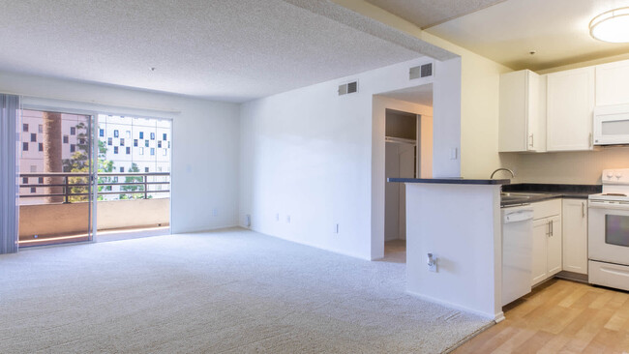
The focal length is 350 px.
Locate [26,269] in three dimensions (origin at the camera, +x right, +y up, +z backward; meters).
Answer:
(-3.27, -1.05, -3.98)

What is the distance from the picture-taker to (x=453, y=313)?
2723 mm

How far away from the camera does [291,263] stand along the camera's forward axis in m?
4.27

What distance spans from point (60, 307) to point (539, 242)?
4274 mm

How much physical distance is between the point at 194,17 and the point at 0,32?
2012 millimetres

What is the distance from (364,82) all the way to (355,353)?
3.39 metres

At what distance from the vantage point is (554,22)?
116 inches

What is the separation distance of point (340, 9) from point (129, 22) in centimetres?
196

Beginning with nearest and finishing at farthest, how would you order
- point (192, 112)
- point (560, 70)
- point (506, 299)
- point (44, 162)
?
point (506, 299)
point (560, 70)
point (44, 162)
point (192, 112)

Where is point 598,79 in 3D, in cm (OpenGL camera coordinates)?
(295, 101, -364)

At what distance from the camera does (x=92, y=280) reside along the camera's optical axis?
11.8ft

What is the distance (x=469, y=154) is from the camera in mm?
3645

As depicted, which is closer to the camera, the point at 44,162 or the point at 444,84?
the point at 444,84

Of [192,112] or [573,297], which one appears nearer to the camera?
[573,297]

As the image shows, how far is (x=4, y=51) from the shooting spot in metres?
3.93

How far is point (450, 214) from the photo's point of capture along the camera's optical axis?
285 cm

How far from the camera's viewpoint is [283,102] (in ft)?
19.5

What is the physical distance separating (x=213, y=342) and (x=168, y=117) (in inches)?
194

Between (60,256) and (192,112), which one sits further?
(192,112)

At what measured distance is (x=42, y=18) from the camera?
3.04m

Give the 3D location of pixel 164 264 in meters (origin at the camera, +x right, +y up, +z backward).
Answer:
(-1.81, -1.05, -4.21)

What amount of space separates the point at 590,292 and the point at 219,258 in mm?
3998

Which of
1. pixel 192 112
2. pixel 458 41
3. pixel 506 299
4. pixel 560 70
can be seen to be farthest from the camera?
pixel 192 112
